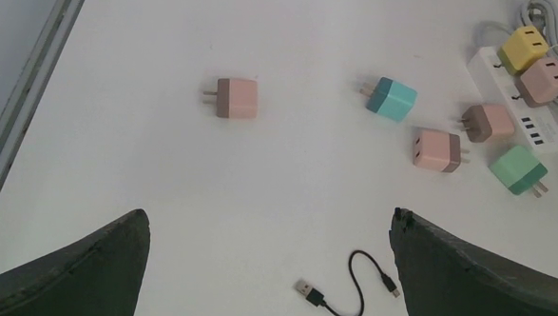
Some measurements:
[request] How far is the spot at pixel (48, 31) located from the spot at pixel (479, 231) in inches? Roughly is fine.
[reply] The distance is about 23 inches.
[request] nearer the camera? the spot at pixel (486, 3) or the spot at pixel (281, 88)
[reply] The nearer one is the spot at pixel (281, 88).
[request] Depth of the spot at pixel (479, 231) from the viewer in inches? Roughly is fine.
[reply] Depth: 18 inches.
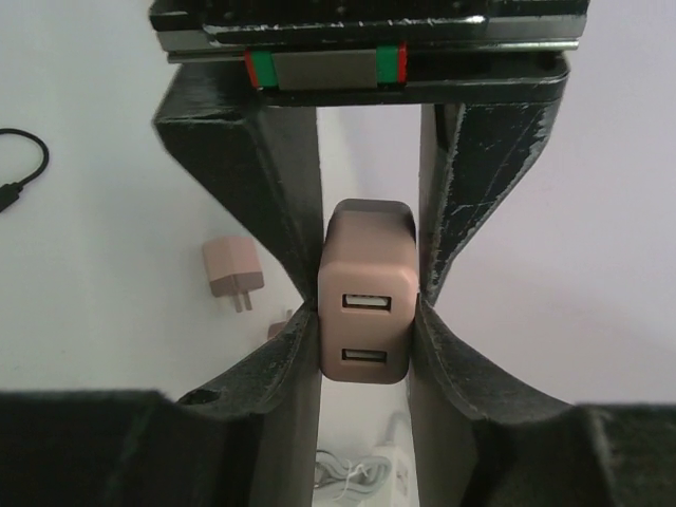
[request] How far is the spot at pixel (262, 24) located from the spot at pixel (449, 412) in inches? Roughly is fine.
[reply] The distance is about 3 inches.
[request] nearer the camera? the spot at pixel (41, 417) or the spot at pixel (374, 252)
[reply] The nearer one is the spot at pixel (41, 417).
[request] Depth of the spot at pixel (327, 426) from the viewer in inches? Roughly is fine.
[reply] Depth: 18 inches.
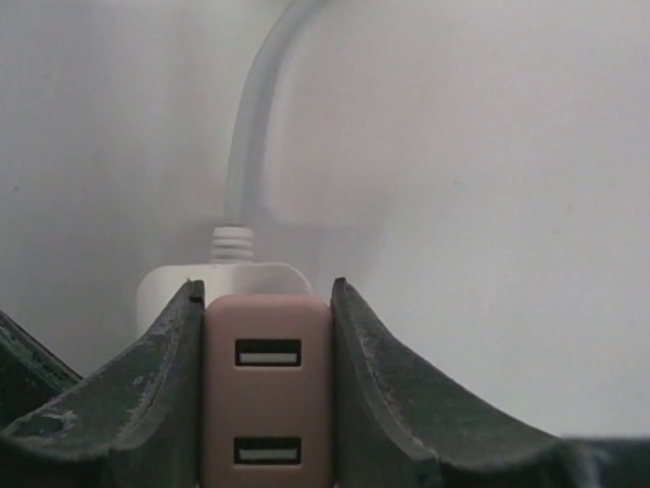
[request] How far is the spot at pixel (85, 135) located from the spot at pixel (490, 391) in inches? Roughly is fine.
[reply] The distance is about 6 inches.
[request] nearer the camera? the spot at pixel (209, 450) or the spot at pixel (85, 135)
[reply] The nearer one is the spot at pixel (209, 450).
[request] Depth of the spot at pixel (490, 391) from the viewer in inches? Roughly is fine.
[reply] Depth: 8 inches.
